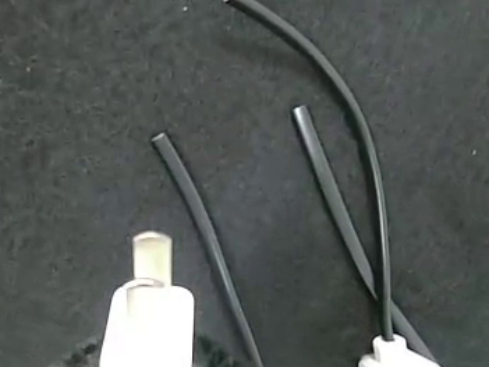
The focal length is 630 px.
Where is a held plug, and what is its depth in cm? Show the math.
Pixel: (148, 341)
Edges: (102, 350), (193, 361)
Apparent span = sqrt((193 - 102)**2 + (361 - 350)**2) = 92 px
Physical span ~ 1.7 cm
Depth = focal length * physical span / apparent span = 630 * 1.7 / 92 = 11.6 cm
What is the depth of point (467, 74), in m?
0.205
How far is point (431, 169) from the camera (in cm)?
21.0
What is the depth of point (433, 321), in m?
0.225
